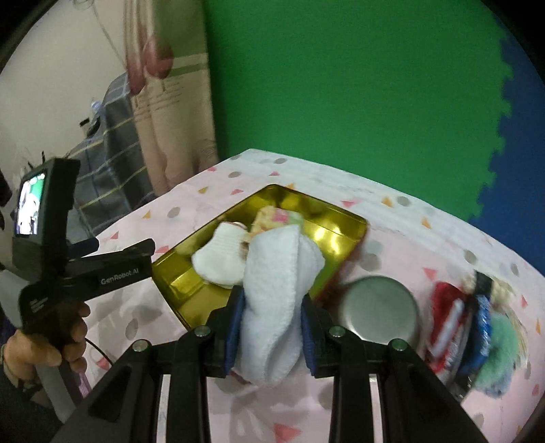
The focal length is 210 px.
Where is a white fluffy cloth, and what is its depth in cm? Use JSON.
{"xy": [220, 262], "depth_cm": 25.3}
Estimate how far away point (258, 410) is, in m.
0.146
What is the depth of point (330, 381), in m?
0.162
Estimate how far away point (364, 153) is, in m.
0.392
